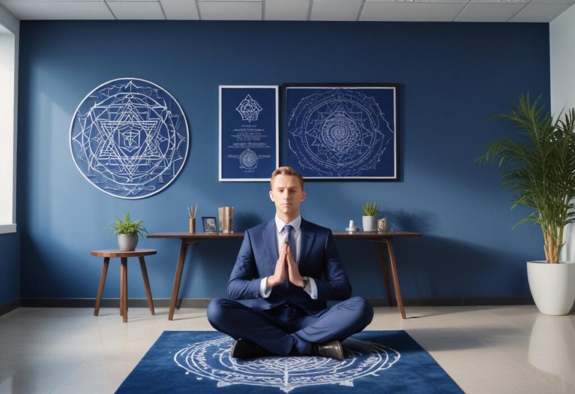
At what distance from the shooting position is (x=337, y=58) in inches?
184

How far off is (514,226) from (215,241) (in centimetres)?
254

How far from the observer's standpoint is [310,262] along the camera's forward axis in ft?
9.79

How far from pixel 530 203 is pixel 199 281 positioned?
279 cm

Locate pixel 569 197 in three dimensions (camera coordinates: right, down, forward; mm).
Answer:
(2194, 4, 4203)

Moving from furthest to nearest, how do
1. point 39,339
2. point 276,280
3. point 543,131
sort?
point 543,131
point 39,339
point 276,280

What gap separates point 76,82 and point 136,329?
224 cm

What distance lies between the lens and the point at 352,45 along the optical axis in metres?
4.70

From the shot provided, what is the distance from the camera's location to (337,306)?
285 centimetres

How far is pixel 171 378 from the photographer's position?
2480 mm

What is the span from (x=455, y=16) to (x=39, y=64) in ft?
11.7

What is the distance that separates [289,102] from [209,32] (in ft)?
3.03

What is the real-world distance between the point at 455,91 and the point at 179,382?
11.4ft

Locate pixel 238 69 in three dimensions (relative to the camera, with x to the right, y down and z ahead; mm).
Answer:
(-424, -1101, 4660)

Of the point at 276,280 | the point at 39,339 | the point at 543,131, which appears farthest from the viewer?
the point at 543,131

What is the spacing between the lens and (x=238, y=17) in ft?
15.1

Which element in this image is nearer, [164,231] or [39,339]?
[39,339]

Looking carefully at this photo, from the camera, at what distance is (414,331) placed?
3.58 meters

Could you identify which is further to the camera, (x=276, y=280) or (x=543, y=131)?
(x=543, y=131)

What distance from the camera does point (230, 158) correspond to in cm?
461

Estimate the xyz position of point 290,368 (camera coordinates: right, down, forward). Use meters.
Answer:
(0.02, 0.84, 2.64)

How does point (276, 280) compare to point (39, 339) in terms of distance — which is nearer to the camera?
point (276, 280)

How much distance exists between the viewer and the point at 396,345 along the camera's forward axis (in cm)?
314
